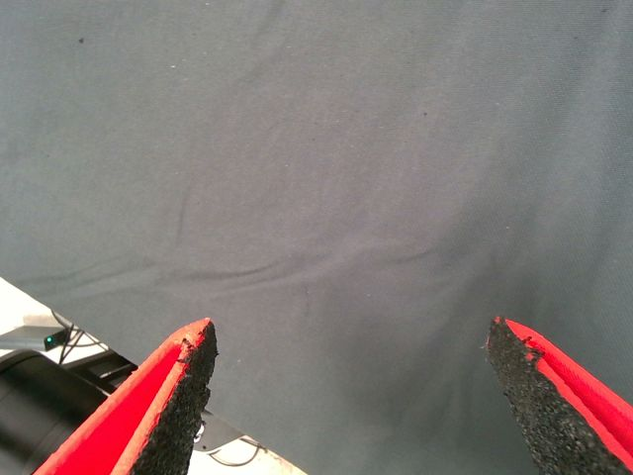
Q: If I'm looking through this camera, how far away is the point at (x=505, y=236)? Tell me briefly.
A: Maybe 6.4 inches.
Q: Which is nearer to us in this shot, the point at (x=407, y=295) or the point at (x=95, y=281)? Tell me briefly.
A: It's the point at (x=407, y=295).
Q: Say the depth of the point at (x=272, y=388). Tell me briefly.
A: I'd estimate 7.8 inches.
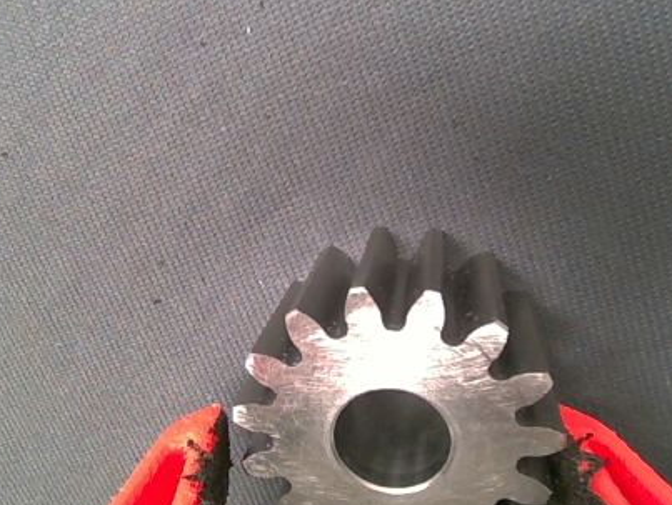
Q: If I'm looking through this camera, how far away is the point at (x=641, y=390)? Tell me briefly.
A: Maybe 3.9 inches.
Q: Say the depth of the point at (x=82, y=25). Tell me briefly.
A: I'd estimate 3.7 inches.
